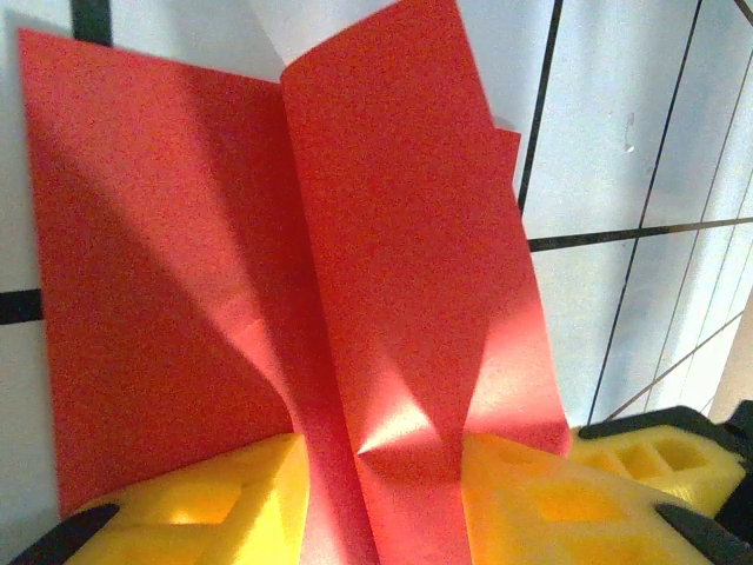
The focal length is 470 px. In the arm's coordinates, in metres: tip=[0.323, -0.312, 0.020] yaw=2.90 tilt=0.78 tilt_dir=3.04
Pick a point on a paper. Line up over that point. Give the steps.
Paper: at (388, 236)
Going straight down, the gripper lands at: (381, 454)
Offset right in the image ≈ 0.000 m
Offset up in the image ≈ 0.045 m
Image right, in the arm's axes = (cos(yaw), sin(yaw)) = (cos(2.90), sin(2.90)) = (-0.971, 0.239)
Image up, in the arm's axes = (-sin(yaw), cos(yaw)) = (-0.239, -0.971)
Move = offset right · image right + offset up · image up = 0.000 · (-0.971, 0.239) + 0.045 · (-0.239, -0.971) = (-0.011, -0.044) m
Goal = tip + move = (0.323, -0.312) + (-0.011, -0.044) = (0.312, -0.356) m
Length of the move = √((-0.011)² + (-0.044)²) = 0.045 m
Lined up before moving (within 0.02 m)? 0.045 ≥ 0.02, so no
